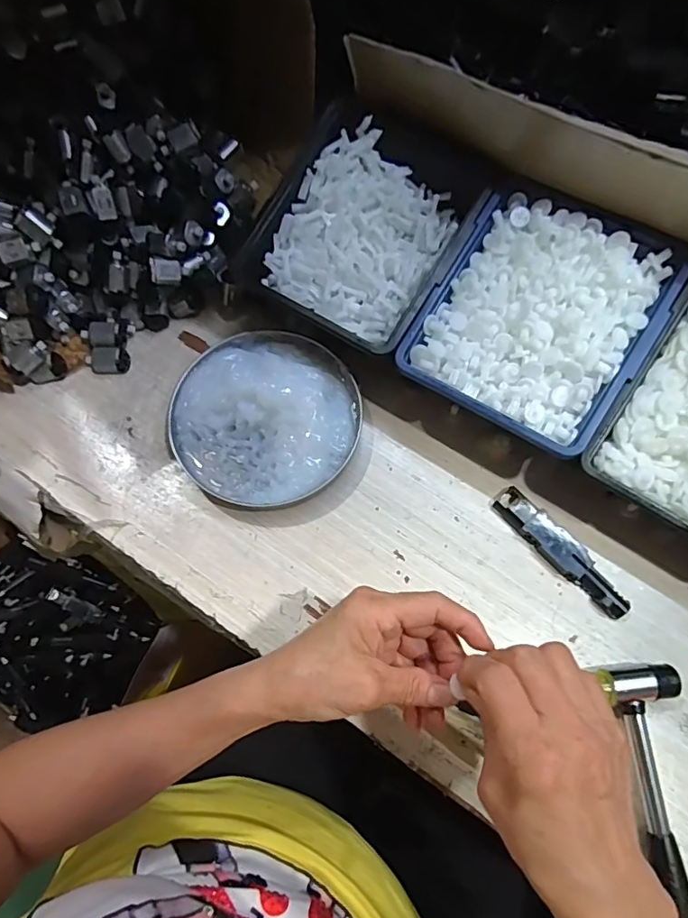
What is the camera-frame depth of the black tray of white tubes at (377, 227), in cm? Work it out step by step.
Opposite edges: (422, 132), (308, 321)
True span parallel to the image plane ≈ 16.7 cm
Apparent span = √((422 − 308)² + (321 − 132)²) = 221 px
Focal length ≈ 520 px
Distance from the camera = focal length × true span / apparent span = 520 × 16.7 / 221 = 39.3 cm
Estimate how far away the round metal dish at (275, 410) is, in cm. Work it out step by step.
Opposite edges: (166, 421), (362, 421)
True span parallel to the image plane ≈ 15.2 cm
Apparent span = 362 − 166 = 196 px
Distance from the camera = focal length × true span / apparent span = 520 × 15.2 / 196 = 40.3 cm
